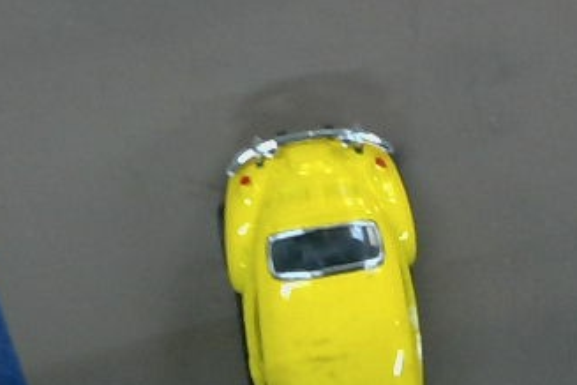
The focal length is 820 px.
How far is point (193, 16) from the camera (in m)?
0.20
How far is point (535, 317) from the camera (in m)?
0.23
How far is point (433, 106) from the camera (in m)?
0.21
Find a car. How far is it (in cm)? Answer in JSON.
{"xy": [316, 216], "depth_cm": 18.3}
